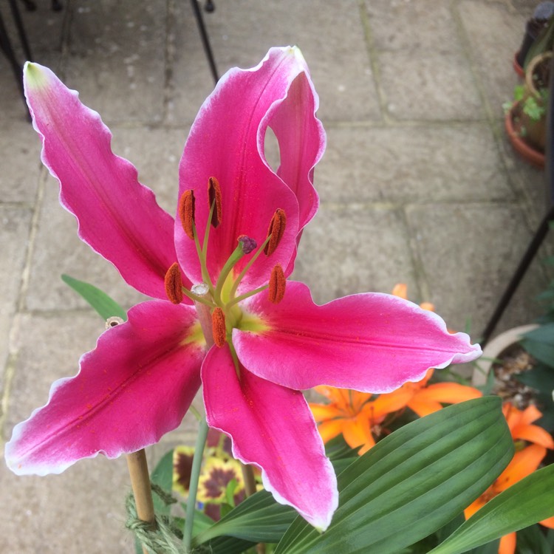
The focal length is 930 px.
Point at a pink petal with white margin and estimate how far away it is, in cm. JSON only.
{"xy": [346, 341], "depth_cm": 39.5}
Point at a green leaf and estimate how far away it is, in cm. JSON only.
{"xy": [252, 521], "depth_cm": 44.6}
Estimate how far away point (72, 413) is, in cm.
36.5
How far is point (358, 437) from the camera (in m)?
0.526
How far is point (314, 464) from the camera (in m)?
0.370
